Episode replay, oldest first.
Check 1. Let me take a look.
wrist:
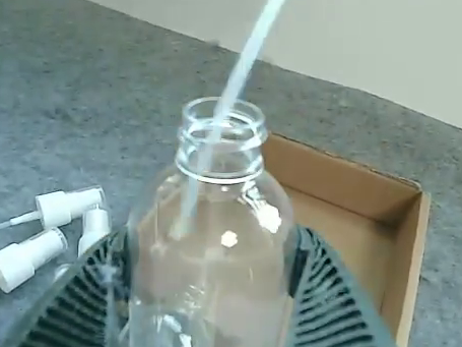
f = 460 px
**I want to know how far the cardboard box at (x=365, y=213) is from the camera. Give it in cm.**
33.3 centimetres

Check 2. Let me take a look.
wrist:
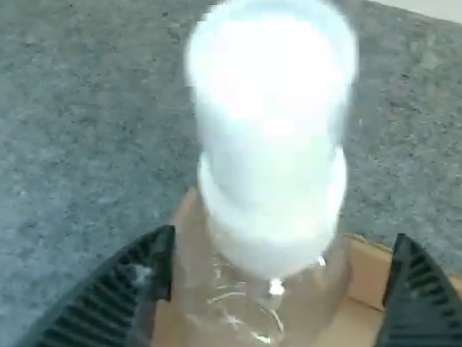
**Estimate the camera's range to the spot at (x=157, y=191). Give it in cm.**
20.7 centimetres

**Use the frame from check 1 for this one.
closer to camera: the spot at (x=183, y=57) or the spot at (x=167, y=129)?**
the spot at (x=167, y=129)

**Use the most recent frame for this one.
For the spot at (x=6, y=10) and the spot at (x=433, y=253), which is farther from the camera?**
the spot at (x=6, y=10)

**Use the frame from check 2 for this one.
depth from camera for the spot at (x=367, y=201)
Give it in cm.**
20.8 centimetres

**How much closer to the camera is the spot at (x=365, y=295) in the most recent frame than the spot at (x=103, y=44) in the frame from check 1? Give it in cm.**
30.8 centimetres

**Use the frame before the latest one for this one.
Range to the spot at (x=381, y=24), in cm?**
42.6 centimetres

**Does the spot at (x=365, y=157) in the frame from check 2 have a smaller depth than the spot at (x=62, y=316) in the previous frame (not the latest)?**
no

